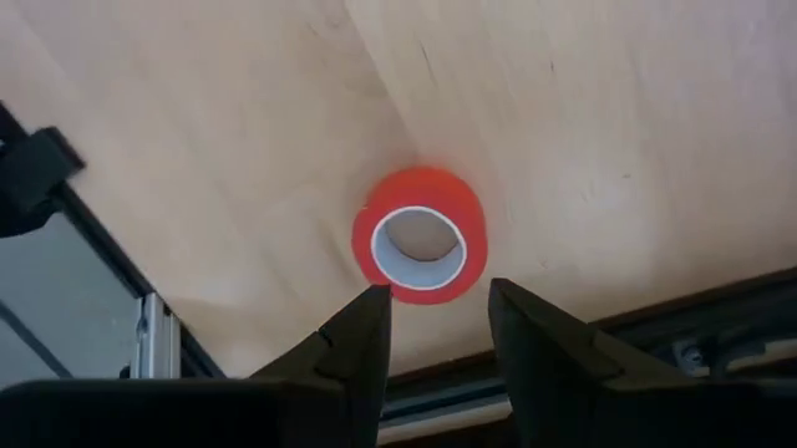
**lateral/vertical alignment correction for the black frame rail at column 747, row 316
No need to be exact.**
Slide 0.14 m right and 0.04 m down.

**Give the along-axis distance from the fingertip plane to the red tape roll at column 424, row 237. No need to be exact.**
The red tape roll at column 424, row 237: 0.08 m.

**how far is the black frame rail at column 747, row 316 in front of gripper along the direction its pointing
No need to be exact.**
That'd be 0.05 m.

